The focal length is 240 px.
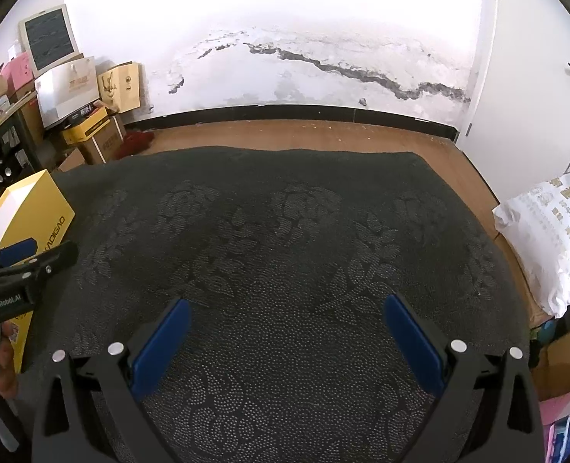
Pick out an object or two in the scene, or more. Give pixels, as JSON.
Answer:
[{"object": "white printed bag", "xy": [549, 241]}]

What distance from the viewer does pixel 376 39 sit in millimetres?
962

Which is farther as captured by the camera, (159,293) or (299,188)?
(299,188)

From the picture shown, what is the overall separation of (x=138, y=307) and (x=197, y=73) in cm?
152.5

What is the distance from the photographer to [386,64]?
42.51 inches

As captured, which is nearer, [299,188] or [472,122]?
[299,188]

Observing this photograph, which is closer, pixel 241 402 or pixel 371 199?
pixel 241 402

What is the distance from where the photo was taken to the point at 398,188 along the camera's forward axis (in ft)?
1.048

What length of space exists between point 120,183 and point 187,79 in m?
1.302

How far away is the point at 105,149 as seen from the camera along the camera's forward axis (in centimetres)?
112.8

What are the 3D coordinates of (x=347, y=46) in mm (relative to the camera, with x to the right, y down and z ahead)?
(361, -1083, 1034)

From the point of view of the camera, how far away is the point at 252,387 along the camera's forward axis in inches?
6.48

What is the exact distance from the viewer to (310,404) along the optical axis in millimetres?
153

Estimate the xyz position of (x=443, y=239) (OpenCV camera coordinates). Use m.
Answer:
(0.205, 0.010, 0.256)

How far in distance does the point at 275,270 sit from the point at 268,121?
141.8 cm

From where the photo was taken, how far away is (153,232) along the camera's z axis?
0.273 meters

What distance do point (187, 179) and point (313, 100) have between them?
1.292 meters

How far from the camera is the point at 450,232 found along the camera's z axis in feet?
0.861
